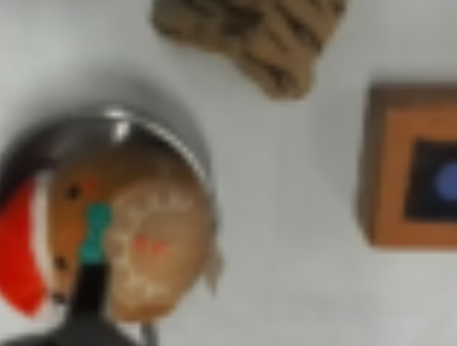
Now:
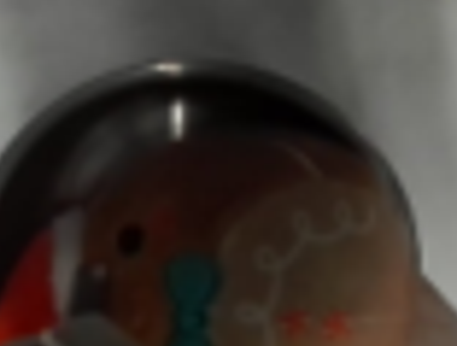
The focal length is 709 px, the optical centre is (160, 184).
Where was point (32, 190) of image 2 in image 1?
[28, 155]
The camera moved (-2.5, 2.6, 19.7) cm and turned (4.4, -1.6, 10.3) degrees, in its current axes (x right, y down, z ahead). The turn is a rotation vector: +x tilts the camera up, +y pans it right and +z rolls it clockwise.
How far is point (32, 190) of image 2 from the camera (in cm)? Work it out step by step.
Match in image 1: (28, 155)
Lens distortion: small
Without the rotation = (28, 155) rotated by (-4.4, 1.6, -10.3) degrees = (50, 231)
Disparity in y = 231 − 190 = 41 px
Pixels from centre = 231 − 184 = 47 px
Depth = (focal length × move down − pixels from centre × move ahead) ÷ disparity = (709 × 2.6 − 47 × 19.7) ÷ 41 = (1843.4 − 925.9) ÷ 41 = 917.5 ÷ 41 = 22.4 cm
